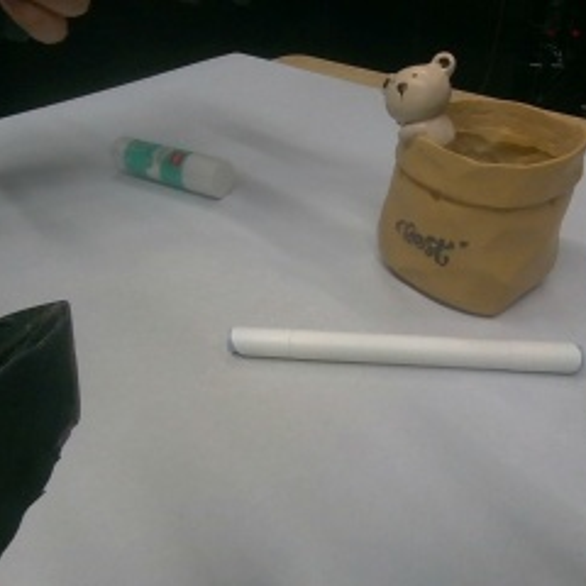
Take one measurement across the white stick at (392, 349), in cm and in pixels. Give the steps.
Actual size ≈ 14.2 cm
Edges: (230, 342), (581, 358)
Apparent size = √((581 - 230)² + (358 - 342)²) = 351 px
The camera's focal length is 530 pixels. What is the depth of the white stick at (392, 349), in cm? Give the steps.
Distance from the camera = focal length · actual size / apparent size = 530 · 14.2 / 351 = 21.4 cm
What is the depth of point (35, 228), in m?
0.339
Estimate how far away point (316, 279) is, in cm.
27.7
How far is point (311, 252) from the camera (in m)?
0.298
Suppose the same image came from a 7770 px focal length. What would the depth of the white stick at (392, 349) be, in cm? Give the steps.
Distance from the camera = focal length · actual size / apparent size = 7770 · 14.2 / 351 = 314.3 cm
